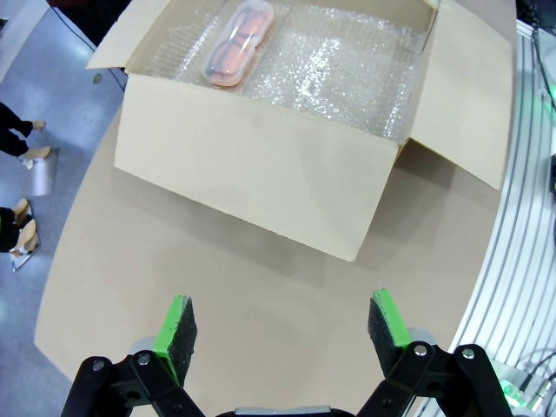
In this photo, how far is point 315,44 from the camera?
0.425 meters

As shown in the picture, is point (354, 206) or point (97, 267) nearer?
point (354, 206)

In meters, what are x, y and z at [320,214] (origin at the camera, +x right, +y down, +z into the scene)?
(0.044, 0.001, 0.324)

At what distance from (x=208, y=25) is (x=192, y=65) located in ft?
0.291

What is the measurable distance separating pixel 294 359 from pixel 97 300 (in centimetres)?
30.2

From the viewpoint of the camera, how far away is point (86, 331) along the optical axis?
0.404m

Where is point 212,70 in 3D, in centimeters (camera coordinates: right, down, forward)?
(-9.4, -20.6, 41.6)

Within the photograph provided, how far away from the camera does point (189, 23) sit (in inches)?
16.58

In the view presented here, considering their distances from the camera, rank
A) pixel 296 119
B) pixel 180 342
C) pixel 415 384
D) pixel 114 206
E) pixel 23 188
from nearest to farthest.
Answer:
1. pixel 415 384
2. pixel 180 342
3. pixel 296 119
4. pixel 114 206
5. pixel 23 188

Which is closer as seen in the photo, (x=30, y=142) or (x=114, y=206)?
(x=114, y=206)

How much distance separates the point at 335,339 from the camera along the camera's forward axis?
1.162ft

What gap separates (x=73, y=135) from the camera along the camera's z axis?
1649 millimetres

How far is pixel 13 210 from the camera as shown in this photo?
4.947 ft

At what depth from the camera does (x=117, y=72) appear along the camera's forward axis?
1.689 meters

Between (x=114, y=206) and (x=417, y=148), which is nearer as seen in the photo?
(x=417, y=148)

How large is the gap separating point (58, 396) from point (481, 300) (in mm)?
2159

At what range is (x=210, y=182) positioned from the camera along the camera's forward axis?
0.350m

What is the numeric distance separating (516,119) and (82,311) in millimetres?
748

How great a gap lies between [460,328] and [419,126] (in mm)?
261

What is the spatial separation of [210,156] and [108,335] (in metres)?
0.308

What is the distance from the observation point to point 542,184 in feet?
1.171

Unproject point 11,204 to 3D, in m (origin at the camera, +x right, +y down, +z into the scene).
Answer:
(-1.876, -0.062, 1.650)

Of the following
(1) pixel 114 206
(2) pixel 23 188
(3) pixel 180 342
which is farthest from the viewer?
(2) pixel 23 188
